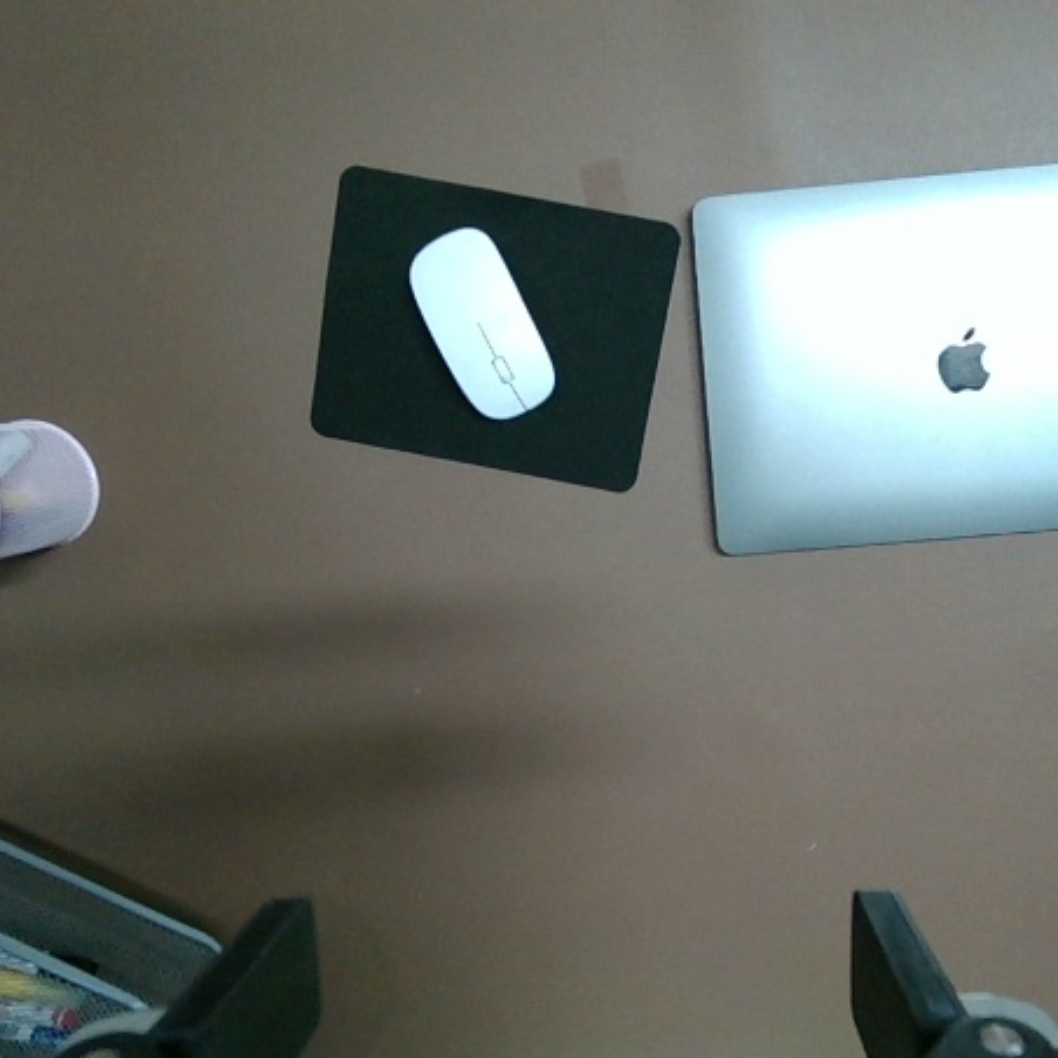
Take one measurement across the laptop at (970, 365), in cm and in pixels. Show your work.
True size: about 20.9 cm
Edges: (955, 175), (984, 534)
Apparent size = sqrt((984 - 955)^2 + (534 - 175)^2) = 360 px
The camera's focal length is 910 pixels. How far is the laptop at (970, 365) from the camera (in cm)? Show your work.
Distance = focal length * true size / apparent size = 910 * 20.9 / 360 = 52.8 cm
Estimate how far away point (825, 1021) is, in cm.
62.0
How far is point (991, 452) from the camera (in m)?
0.542
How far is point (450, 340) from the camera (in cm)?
52.7
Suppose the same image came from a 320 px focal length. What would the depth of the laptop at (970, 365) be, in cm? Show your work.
Distance = focal length * true size / apparent size = 320 * 20.9 / 360 = 18.6 cm
